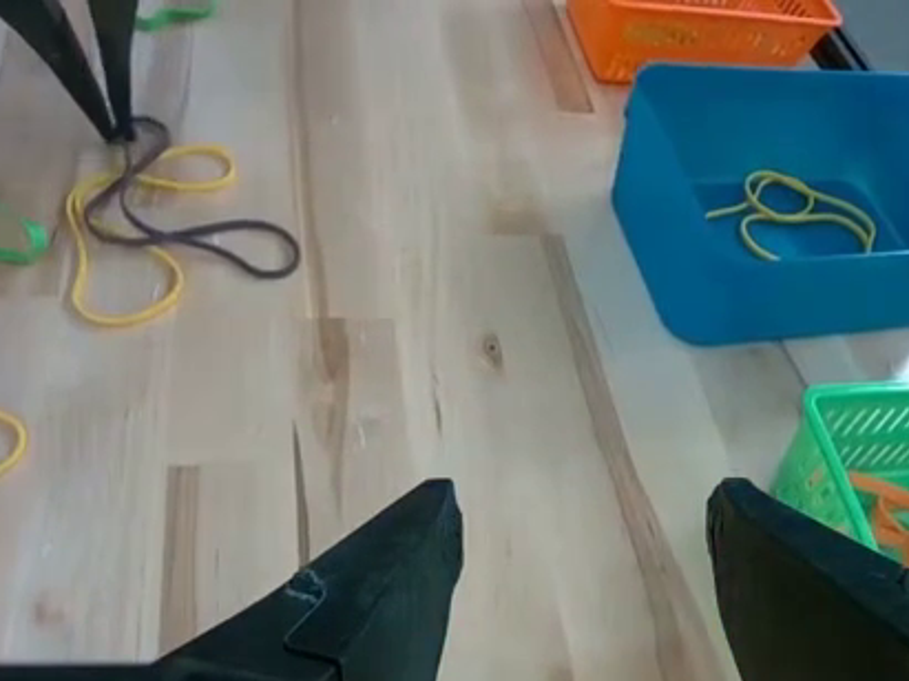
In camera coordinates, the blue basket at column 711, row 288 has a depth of 12 inches.
